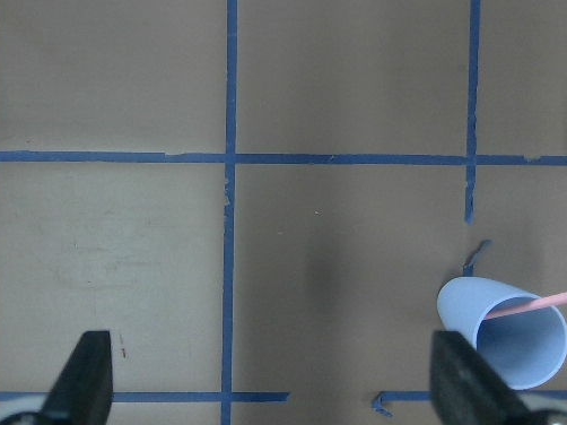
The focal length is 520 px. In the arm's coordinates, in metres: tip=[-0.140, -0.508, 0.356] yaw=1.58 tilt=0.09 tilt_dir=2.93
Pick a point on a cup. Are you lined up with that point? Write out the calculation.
Cup: at (525, 345)
Spot straight below the gripper: (232, 206)
Offset right in the picture: about 0.255 m
Offset up in the picture: about -0.118 m
Picture right, in the arm's axes = (cos(yaw), sin(yaw)) = (cos(1.58), sin(1.58)) = (-0.009, 1.000)
Picture up, in the arm's axes = (-sin(yaw), cos(yaw)) = (-1.000, -0.009)
Move = offset right * picture right + offset up * picture up = 0.255 * (-0.009, 1.000) + (-0.118) * (-1.000, -0.009) = (0.116, 0.256) m
Goal = tip + move = (-0.140, -0.508) + (0.116, 0.256) = (-0.024, -0.252) m
Length of the move = sqrt(0.116^2 + 0.256^2) = 0.281 m
Lined up (within 0.02 m)? 0.281 >= 0.02, so no
